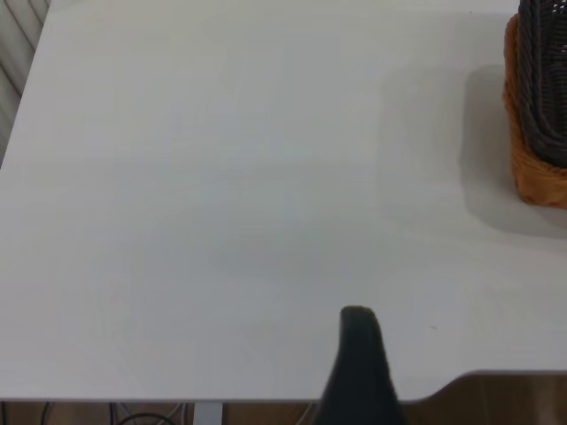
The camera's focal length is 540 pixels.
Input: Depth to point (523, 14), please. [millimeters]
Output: 495
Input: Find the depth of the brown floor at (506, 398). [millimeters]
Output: 1241
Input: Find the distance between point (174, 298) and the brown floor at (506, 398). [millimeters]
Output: 1011
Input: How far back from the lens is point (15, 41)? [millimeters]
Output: 616
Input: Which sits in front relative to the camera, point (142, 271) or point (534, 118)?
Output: point (534, 118)
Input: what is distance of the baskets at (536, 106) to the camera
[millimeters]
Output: 441
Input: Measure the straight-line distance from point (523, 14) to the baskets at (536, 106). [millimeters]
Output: 110
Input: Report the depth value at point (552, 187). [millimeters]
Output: 474
